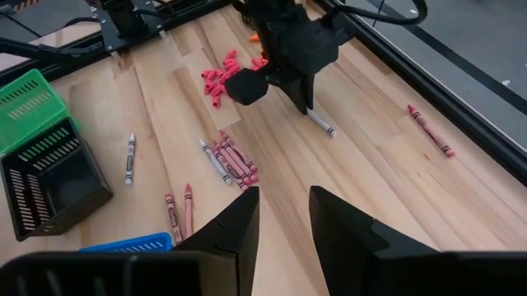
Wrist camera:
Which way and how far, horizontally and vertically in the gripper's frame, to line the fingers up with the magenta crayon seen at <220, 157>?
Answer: 0.070m to the left and 0.091m down
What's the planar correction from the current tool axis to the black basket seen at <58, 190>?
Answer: 0.323m to the left and 0.145m down
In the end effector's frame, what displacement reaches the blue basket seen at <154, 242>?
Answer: 0.130m to the left, 0.146m down and 0.146m forward
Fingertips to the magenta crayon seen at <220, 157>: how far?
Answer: roughly 0.288m
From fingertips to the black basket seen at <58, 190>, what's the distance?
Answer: roughly 0.440m
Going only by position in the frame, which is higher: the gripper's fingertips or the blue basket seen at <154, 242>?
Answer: the gripper's fingertips
